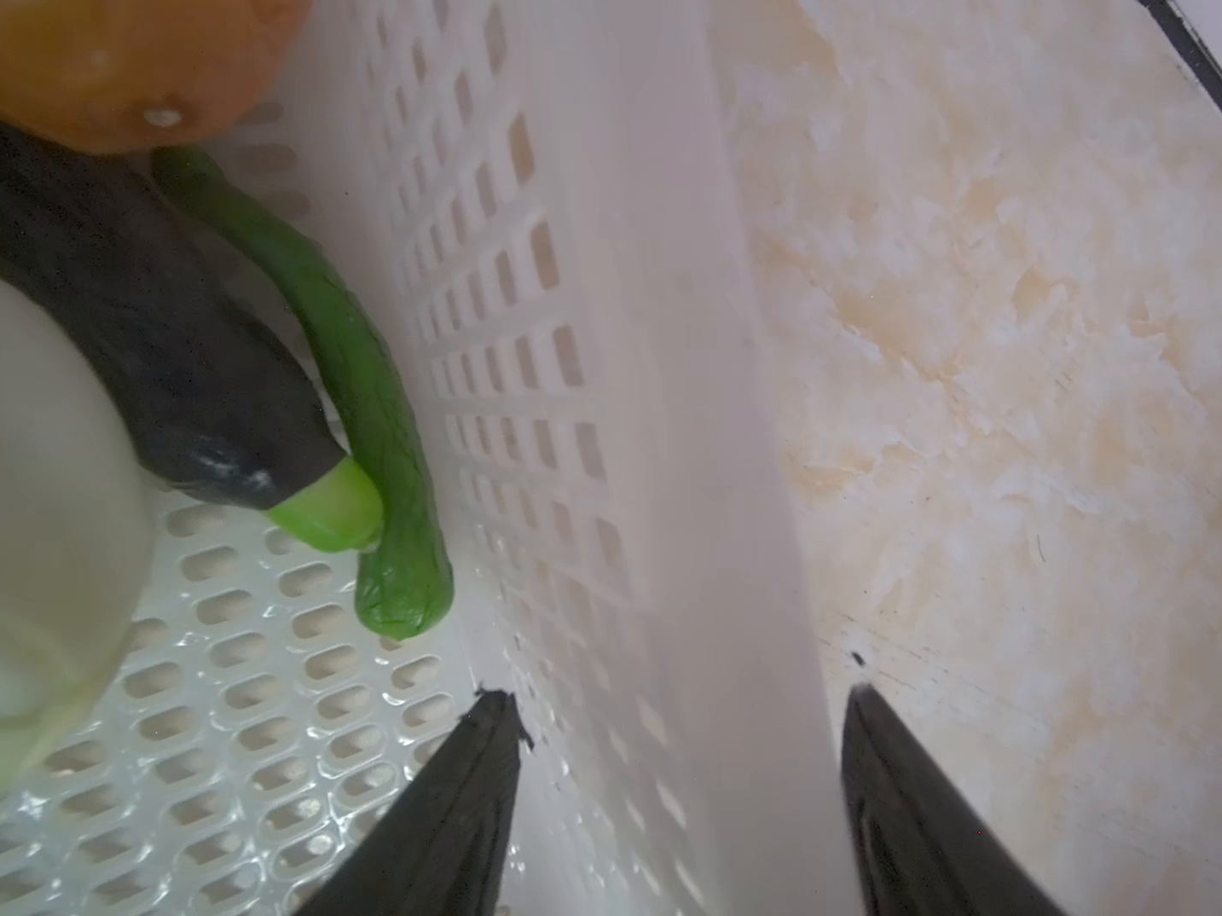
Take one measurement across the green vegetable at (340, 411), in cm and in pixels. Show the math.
Physical size ≈ 9.2 cm
Edge pixels: (236, 186), (438, 622)
Size in pixels = √((438 − 236)² + (622 − 186)²) = 481 px
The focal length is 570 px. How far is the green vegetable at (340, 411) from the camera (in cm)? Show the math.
Distance = focal length × physical size ÷ size in pixels = 570 × 9.2 ÷ 481 = 10.9 cm
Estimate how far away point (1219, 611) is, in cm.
25.9
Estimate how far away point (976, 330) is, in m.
0.202
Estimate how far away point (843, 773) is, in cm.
8.7
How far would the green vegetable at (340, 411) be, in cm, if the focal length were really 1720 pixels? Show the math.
Distance = focal length × physical size ÷ size in pixels = 1720 × 9.2 ÷ 481 = 32.9 cm
